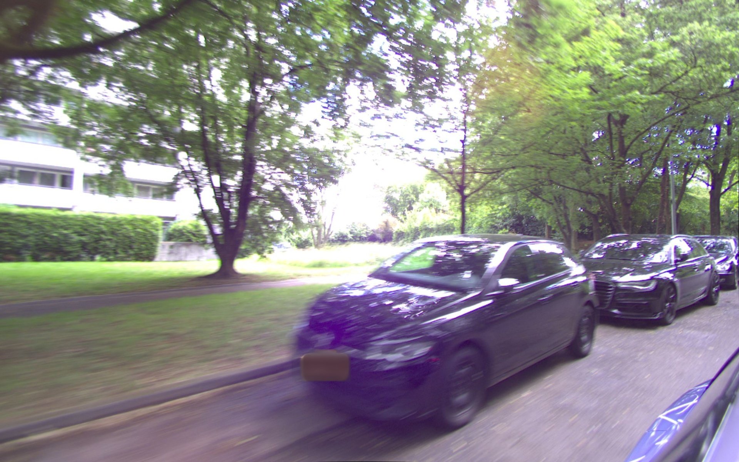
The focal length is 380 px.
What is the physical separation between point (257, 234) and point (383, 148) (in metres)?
5.64

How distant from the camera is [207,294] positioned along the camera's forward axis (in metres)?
8.72

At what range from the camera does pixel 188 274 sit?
45.0 ft

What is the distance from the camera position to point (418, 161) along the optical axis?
41.7ft

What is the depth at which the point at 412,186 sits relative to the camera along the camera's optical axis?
240ft

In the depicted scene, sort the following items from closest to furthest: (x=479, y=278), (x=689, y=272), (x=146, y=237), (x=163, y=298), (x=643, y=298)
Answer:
1. (x=479, y=278)
2. (x=643, y=298)
3. (x=689, y=272)
4. (x=163, y=298)
5. (x=146, y=237)

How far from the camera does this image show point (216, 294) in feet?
28.1

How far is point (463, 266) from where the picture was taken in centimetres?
495

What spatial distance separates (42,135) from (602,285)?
110ft

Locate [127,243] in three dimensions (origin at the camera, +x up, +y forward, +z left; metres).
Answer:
(-0.90, 20.99, 13.04)

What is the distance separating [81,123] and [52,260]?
24.0ft

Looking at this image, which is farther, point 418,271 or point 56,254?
point 56,254

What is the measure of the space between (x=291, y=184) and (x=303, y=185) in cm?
151

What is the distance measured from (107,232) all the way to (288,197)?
39.6 feet

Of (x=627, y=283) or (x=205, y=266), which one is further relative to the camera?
(x=205, y=266)

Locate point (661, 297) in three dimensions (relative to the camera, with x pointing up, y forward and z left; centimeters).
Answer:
(-106, 599, -466)

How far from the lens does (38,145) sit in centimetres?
2489

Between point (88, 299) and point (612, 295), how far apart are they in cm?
1088

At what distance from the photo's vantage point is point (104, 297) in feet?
30.6

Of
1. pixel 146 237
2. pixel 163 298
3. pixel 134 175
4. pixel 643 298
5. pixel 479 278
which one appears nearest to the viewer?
pixel 479 278

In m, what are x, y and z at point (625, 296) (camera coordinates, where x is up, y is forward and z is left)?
(-1.05, 6.00, -4.09)

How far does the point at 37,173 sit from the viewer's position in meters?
25.9
